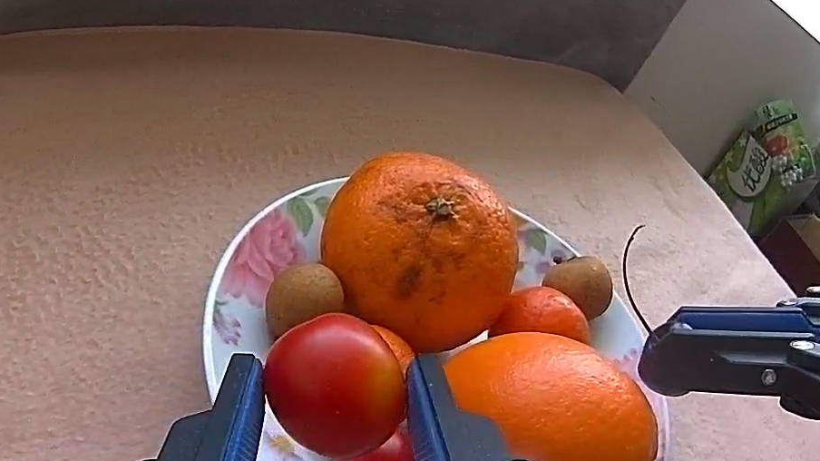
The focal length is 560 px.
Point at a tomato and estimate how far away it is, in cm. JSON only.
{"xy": [334, 378], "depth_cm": 11.2}
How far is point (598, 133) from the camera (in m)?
0.41
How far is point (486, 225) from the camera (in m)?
0.18
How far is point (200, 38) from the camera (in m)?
0.32
